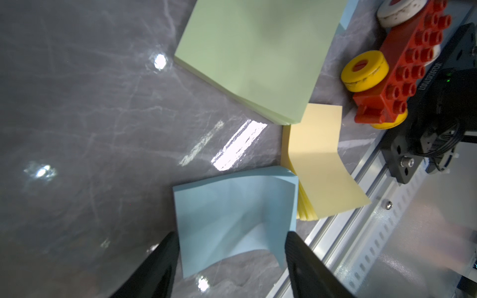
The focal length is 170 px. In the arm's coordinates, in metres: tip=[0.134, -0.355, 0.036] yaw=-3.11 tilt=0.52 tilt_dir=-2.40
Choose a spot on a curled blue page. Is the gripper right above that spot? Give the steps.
Curled blue page: at (232, 206)
Going straight down, the gripper lands at: (225, 228)
Error right in the picture: about 0.005 m
Error up in the picture: about 0.013 m
Picture right, in the arm's axes = (cos(yaw), sin(yaw)) = (cos(-3.11), sin(-3.11)) = (-1.000, -0.032)
Picture up, in the arm's axes = (-sin(yaw), cos(yaw)) = (0.032, -1.000)
Move = error right * picture right + error up * picture up = 0.005 * (-1.000, -0.032) + 0.013 * (0.032, -1.000) = (-0.005, -0.013) m
Goal = tip + move = (0.134, -0.355) + (-0.005, -0.013) = (0.129, -0.368) m
Distance to move = sqrt((-0.005)^2 + (-0.013)^2) = 0.014 m
Lined up (within 0.02 m)? 0.014 < 0.02, so yes
